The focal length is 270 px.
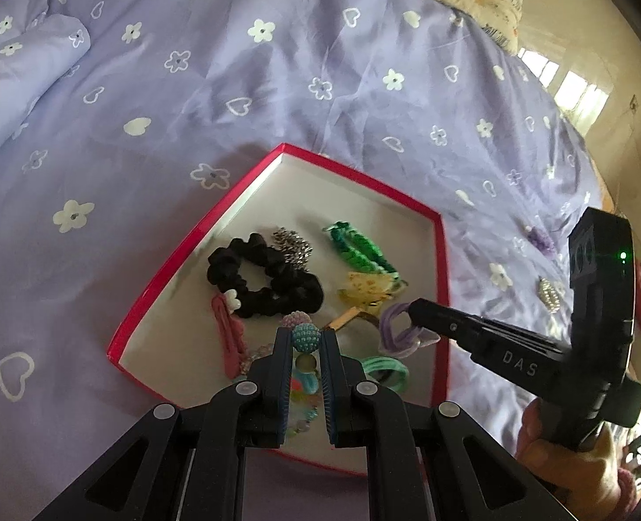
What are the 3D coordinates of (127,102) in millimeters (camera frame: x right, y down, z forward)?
(-265, -225, 257)

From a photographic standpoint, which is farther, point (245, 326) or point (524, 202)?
point (524, 202)

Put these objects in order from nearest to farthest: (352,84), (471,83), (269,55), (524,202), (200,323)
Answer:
(200,323), (269,55), (352,84), (471,83), (524,202)

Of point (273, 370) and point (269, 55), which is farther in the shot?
point (269, 55)

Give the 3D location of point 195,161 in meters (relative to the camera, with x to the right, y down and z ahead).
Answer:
(-0.130, -0.106, 0.251)

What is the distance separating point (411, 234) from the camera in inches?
11.79

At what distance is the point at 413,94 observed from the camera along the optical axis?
0.416 metres

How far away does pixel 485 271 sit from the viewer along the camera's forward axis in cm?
30.7

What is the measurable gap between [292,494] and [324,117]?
0.434 m

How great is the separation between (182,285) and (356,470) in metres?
0.173

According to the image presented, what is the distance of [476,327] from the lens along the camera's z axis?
0.430 feet

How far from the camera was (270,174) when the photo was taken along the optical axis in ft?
0.943

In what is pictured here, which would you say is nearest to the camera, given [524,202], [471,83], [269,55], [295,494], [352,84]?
[295,494]

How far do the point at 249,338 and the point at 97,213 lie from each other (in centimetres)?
17.4

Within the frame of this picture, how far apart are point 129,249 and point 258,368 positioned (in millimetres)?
156

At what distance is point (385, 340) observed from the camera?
172 mm

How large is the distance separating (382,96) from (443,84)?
0.497ft

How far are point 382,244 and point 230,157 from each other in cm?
19.1

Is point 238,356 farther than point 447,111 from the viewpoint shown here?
No

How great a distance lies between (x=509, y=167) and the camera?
496 mm

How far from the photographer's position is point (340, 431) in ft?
0.213

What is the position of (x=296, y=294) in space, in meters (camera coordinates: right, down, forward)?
(-0.016, 0.023, 0.183)

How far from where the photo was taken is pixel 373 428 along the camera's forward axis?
0.208 ft
